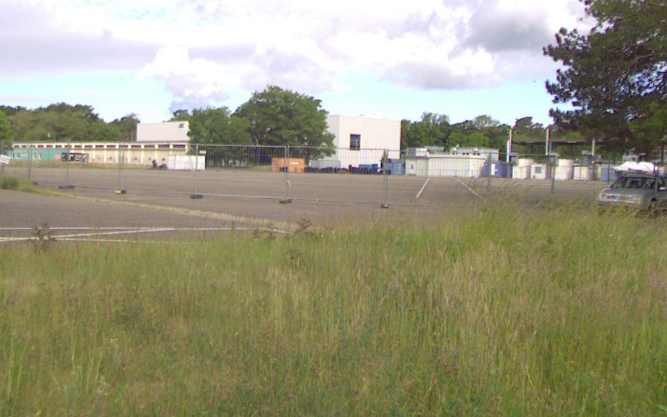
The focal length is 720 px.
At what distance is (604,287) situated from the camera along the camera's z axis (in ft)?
20.7

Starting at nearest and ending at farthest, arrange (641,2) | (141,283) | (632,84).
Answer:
(141,283), (641,2), (632,84)

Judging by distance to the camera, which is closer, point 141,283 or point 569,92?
point 141,283

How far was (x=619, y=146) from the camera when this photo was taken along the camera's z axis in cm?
3106

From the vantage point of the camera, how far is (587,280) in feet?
21.2

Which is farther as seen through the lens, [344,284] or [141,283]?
[344,284]

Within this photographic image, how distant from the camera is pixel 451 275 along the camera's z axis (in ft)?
18.9

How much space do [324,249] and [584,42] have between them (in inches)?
1012

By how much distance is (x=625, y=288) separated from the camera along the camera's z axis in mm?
6201

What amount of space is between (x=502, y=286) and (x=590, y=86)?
83.7ft

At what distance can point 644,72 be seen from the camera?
31994 millimetres

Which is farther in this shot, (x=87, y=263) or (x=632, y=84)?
(x=632, y=84)

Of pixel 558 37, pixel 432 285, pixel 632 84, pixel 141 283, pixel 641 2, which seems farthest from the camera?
pixel 632 84

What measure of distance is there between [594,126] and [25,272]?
89.9ft

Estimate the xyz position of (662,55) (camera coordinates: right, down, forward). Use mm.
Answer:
(11865, -5430, 28265)

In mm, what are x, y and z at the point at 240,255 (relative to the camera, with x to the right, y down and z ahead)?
(-1018, 484, 7763)

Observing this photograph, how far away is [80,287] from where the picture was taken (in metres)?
5.84

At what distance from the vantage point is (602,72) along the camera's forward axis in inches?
1178

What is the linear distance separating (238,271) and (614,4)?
22.1 metres

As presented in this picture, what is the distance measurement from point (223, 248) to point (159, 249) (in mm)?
787

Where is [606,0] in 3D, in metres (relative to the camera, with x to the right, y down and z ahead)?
(9.28, -6.93, 26.29)

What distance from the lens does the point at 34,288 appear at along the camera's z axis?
551 centimetres

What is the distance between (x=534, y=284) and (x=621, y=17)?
85.4 feet
